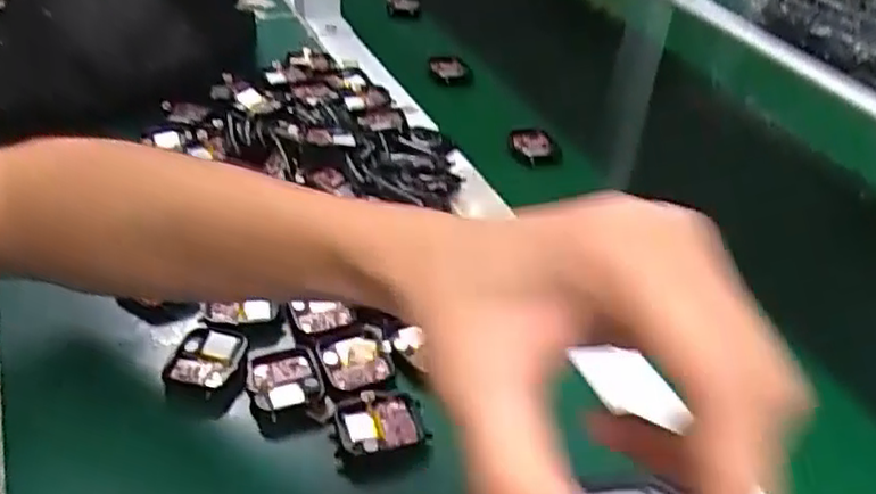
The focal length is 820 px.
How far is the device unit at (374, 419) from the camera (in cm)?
42.5
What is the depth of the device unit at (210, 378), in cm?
45.3
